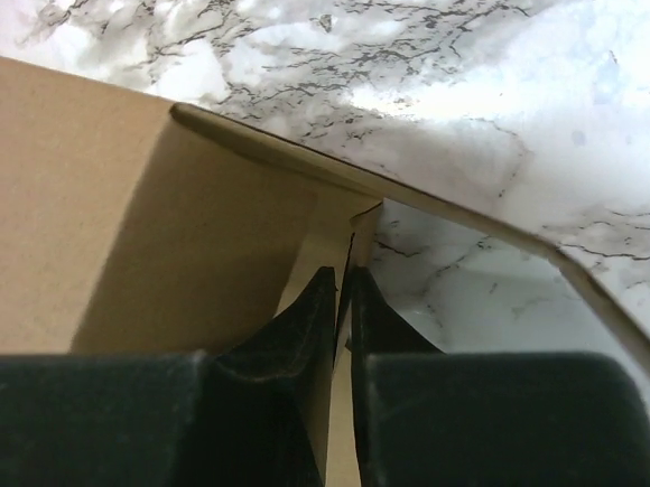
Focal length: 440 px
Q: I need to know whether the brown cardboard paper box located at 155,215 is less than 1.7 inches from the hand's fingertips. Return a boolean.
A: False
